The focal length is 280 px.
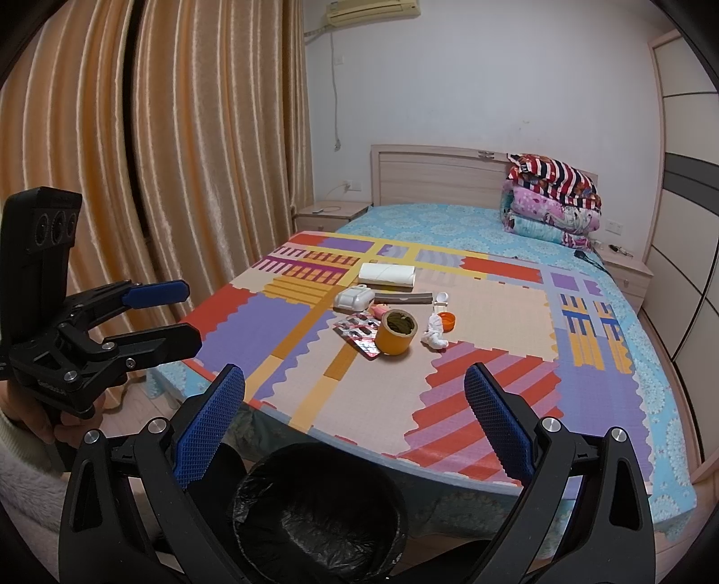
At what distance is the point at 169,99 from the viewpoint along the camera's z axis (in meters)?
0.907

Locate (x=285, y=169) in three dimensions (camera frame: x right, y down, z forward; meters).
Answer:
(-0.552, -0.928, 1.874)

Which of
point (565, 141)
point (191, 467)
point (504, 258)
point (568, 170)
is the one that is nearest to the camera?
point (191, 467)

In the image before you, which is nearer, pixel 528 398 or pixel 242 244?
pixel 528 398

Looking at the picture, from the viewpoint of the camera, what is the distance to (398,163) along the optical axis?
1.987 metres

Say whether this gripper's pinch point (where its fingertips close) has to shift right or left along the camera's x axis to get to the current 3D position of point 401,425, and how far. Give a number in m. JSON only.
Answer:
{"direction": "right", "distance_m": 0.045}

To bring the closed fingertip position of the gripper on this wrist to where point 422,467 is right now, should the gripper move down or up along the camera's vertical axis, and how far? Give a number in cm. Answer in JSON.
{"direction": "down", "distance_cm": 13.5}

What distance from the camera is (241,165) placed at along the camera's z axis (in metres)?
1.545

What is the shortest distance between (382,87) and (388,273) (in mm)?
1990

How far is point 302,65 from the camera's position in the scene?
1.606 m

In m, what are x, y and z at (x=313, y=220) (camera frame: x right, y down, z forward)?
(-0.357, -0.576, 2.108)

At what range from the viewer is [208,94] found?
1.122 meters

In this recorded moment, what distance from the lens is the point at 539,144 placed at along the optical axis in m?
1.440

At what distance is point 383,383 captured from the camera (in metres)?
0.322

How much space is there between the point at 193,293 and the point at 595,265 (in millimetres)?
2350

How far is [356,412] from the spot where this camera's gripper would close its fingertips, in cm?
18.7

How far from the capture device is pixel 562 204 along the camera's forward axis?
1.241 metres

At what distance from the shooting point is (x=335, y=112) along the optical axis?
6.464ft

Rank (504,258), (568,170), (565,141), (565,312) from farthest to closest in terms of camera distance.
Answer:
(565,141), (568,170), (504,258), (565,312)

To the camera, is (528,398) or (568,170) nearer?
(528,398)

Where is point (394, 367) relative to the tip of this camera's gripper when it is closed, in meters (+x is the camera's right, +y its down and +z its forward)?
(0.044, 0.058, 0.214)

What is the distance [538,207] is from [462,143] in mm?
772

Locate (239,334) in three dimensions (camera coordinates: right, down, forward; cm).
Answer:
(-19.2, 6.7, 41.2)

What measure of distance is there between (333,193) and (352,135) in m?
0.562

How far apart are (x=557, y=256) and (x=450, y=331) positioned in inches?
49.24

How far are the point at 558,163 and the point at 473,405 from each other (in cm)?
184.1

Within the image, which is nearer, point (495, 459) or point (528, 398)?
point (495, 459)
